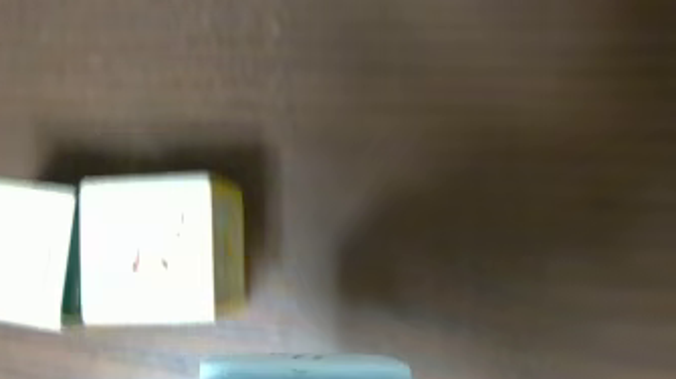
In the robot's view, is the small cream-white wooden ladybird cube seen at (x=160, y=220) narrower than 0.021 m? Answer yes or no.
No
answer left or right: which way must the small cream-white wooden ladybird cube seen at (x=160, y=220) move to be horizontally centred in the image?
Right
